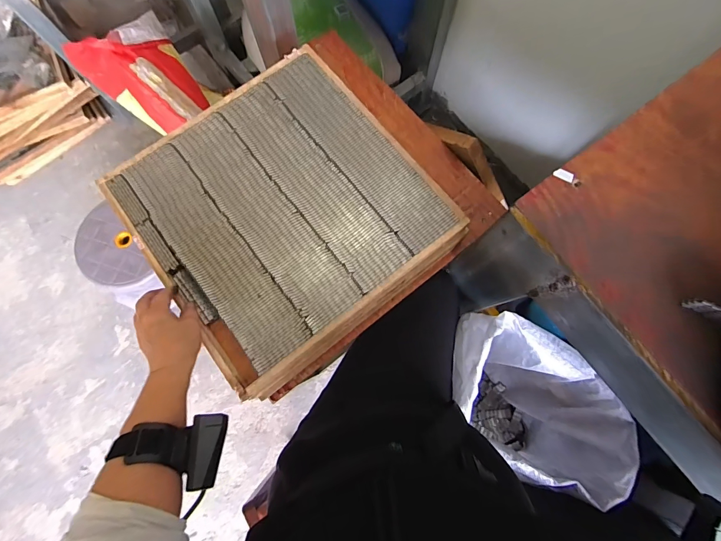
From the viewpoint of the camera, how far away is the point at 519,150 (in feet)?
3.408

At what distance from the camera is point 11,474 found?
1.002 m

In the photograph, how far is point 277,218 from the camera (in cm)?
51.0

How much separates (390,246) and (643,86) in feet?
1.722

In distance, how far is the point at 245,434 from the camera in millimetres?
1003

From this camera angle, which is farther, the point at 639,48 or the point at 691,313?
the point at 639,48

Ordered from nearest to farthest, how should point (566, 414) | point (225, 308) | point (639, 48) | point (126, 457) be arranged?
point (126, 457) → point (225, 308) → point (639, 48) → point (566, 414)

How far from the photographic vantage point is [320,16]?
38.38 inches

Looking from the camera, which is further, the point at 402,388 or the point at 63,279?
the point at 63,279

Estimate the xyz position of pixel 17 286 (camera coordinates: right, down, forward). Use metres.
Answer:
(-1.115, 0.053, 1.124)

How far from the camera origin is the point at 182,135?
541 millimetres

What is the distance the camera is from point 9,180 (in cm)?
116.5

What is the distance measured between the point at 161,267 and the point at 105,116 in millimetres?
1079

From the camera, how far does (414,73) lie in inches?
43.08

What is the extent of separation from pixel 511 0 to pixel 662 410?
33.91 inches

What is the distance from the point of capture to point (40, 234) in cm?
114.6

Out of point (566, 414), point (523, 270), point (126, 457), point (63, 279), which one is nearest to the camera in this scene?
point (126, 457)

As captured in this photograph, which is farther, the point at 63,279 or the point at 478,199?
the point at 63,279

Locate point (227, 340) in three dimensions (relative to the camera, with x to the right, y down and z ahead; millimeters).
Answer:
(-191, 100, 496)

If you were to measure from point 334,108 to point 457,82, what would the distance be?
72.8 cm

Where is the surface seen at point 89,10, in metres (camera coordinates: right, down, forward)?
(-1.052, -1.009, 1.339)

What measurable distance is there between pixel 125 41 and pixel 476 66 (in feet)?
2.974

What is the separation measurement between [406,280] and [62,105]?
1.240 meters
